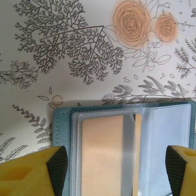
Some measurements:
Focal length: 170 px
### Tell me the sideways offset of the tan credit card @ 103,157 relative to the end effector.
left: 1.0 centimeters

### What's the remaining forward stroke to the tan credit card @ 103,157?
2.9 centimeters

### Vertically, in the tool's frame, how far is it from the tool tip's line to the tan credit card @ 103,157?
down: 3.4 centimeters

